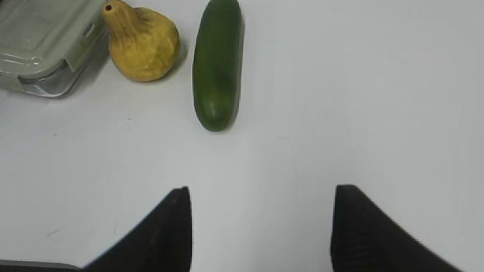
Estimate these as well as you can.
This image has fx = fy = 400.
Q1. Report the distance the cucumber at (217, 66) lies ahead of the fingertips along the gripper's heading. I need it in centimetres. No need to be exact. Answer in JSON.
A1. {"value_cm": 28}

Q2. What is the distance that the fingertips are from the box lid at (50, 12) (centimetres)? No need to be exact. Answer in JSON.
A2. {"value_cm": 35}

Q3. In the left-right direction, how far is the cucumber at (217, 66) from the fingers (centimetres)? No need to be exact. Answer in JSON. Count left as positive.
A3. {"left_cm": 4}

